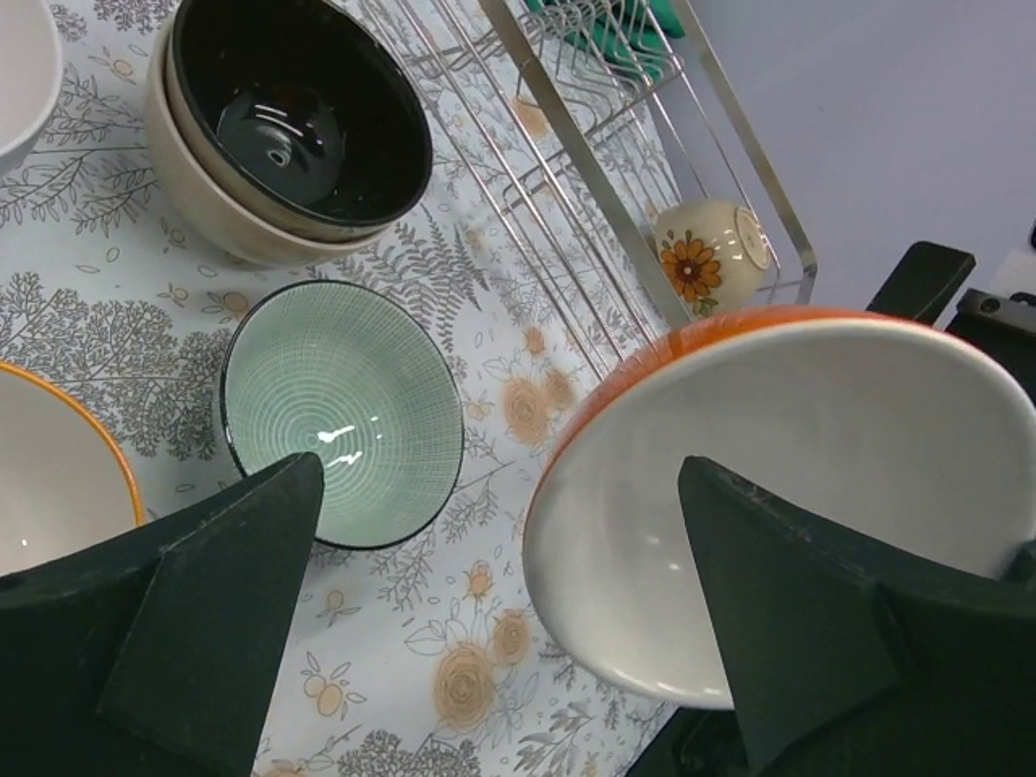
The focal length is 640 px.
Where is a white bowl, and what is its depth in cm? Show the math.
Position in the image: (876, 421)
Edge pixels: (533, 603), (1003, 370)
Size in the image = sqrt((1003 - 533)^2 + (603 - 370)^2) = 525 px
True size: about 11.2 cm
Depth = focal length * true size / size in the image = 640 * 11.2 / 525 = 13.7 cm
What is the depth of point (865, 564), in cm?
8.3
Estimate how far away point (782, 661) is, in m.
0.10
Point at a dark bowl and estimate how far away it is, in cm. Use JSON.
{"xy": [308, 114], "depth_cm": 29.6}
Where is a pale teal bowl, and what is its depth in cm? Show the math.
Position in the image: (335, 376)
Edge pixels: (242, 321), (446, 499)
Size in the image = sqrt((446 - 242)^2 + (499 - 321)^2) = 271 px
True size: about 11.0 cm
Depth = focal length * true size / size in the image = 640 * 11.0 / 271 = 26.0 cm
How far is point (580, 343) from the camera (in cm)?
48.1
